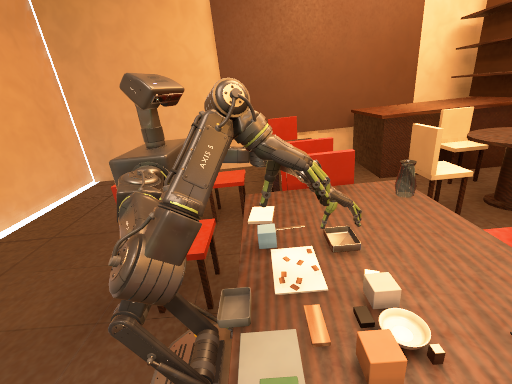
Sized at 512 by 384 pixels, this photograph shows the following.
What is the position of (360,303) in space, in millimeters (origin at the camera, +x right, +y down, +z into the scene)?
(327, 349, 795)

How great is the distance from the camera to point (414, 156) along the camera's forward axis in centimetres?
272.7

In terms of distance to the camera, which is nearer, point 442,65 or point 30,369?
point 30,369

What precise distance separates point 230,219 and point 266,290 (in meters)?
2.300

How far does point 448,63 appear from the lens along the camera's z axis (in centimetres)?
464.7

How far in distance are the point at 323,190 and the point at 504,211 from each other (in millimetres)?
3348

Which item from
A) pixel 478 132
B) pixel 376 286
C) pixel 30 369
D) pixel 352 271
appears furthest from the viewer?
pixel 478 132

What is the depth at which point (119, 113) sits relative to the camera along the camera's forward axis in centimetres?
494.8

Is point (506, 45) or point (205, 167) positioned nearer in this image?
point (205, 167)

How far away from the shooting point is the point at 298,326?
742 millimetres

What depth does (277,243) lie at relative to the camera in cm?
115.3

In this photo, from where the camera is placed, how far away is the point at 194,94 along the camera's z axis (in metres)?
4.826

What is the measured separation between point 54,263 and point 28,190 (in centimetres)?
215.9

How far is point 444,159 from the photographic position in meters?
3.819

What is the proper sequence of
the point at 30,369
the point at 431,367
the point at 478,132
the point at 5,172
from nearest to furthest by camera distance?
the point at 431,367 < the point at 30,369 < the point at 478,132 < the point at 5,172

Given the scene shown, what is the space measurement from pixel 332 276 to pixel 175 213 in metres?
0.743

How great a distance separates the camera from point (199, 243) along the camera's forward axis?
1752 millimetres

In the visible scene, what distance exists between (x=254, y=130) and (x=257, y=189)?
3.618 meters

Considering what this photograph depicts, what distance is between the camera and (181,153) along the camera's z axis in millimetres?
377

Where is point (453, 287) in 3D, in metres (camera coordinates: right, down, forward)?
(0.635, 0.307, 0.816)

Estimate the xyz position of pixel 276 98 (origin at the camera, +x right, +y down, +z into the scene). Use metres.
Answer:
(0.389, -1.775, 4.819)

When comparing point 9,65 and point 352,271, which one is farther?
point 9,65

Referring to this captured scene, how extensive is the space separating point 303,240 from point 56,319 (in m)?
2.031
